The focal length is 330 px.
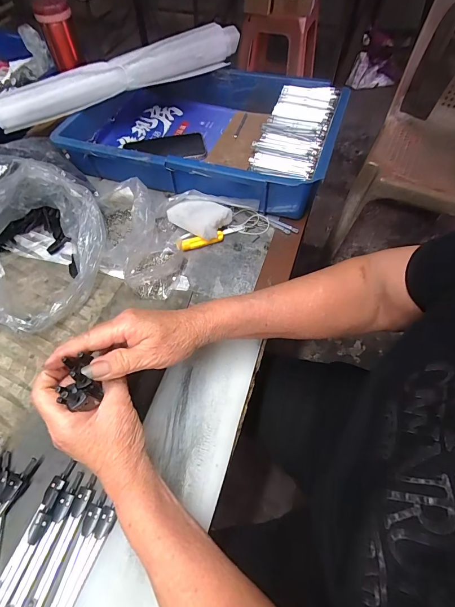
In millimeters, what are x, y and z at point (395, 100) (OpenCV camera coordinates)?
(464, -570, 917)

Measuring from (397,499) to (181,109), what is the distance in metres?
0.692

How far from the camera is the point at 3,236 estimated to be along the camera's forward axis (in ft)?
1.525

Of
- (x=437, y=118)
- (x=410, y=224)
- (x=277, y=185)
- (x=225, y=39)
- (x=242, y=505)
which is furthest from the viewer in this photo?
(x=410, y=224)

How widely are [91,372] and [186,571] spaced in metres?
0.154

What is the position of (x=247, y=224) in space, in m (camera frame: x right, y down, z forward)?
(0.029, -0.121, 0.494)

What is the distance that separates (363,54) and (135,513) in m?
1.889

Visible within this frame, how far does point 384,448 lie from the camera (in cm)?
26.0

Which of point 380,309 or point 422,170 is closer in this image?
point 380,309

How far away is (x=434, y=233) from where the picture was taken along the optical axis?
47.01 inches

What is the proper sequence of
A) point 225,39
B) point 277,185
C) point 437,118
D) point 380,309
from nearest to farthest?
1. point 380,309
2. point 277,185
3. point 225,39
4. point 437,118

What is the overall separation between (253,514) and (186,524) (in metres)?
0.656

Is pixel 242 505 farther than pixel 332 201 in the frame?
No

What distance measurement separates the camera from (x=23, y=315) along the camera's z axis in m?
0.414

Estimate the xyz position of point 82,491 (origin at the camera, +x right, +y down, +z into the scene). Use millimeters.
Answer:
(-137, 175, 319)

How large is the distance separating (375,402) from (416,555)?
0.111m

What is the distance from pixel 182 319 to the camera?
11.69 inches

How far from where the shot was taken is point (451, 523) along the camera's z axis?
0.650 feet

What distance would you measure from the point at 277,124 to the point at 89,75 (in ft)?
1.025

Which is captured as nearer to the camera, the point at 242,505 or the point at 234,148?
the point at 234,148

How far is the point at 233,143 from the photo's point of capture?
0.566 m

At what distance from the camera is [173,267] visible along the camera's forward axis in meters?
0.435

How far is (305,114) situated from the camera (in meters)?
0.529
